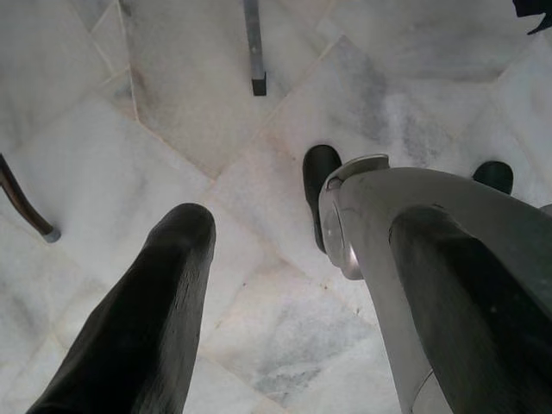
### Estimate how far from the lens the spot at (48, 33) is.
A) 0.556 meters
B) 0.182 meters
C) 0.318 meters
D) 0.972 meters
A

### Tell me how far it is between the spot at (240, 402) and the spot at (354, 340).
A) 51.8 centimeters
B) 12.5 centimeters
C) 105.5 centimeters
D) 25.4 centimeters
D

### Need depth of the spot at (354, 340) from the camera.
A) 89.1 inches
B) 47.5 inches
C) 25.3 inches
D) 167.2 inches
C

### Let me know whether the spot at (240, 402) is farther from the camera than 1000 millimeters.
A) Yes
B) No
B

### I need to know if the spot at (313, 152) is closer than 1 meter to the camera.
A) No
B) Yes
B

